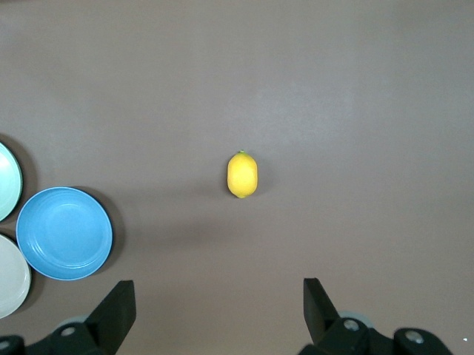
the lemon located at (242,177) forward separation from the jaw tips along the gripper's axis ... 37.7 cm
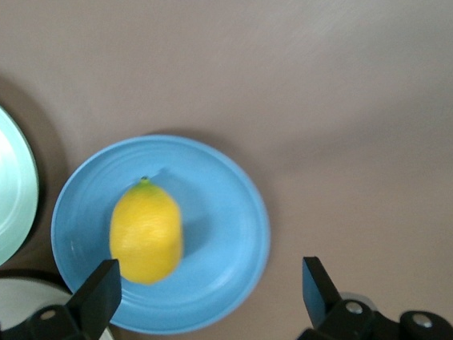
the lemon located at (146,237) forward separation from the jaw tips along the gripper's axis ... 8.1 cm
